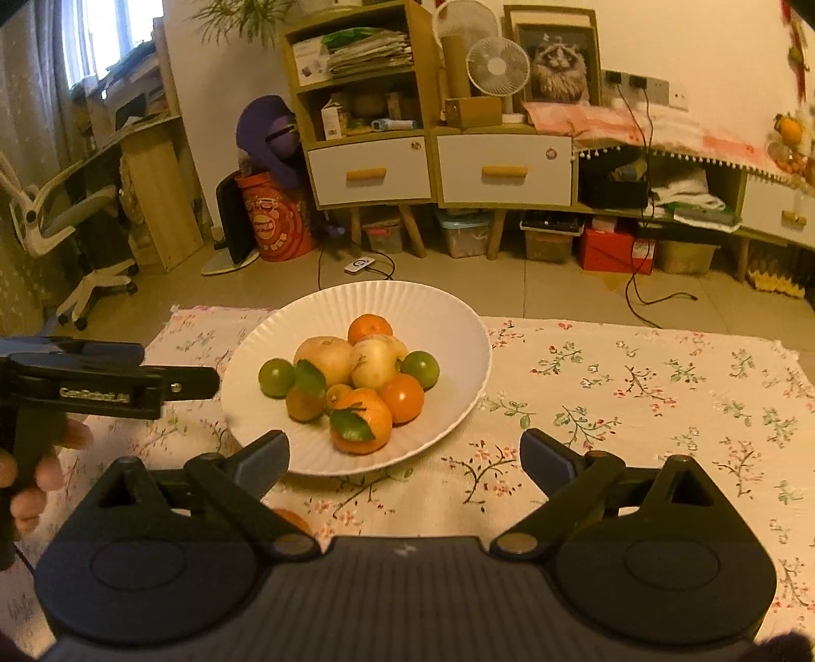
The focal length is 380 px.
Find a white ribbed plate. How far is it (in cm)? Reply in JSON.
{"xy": [428, 318], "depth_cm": 33.2}
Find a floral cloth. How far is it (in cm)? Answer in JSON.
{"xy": [643, 396], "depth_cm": 25.6}
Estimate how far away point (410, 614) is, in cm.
3.9
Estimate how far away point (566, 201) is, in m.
0.915
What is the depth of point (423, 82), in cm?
82.7
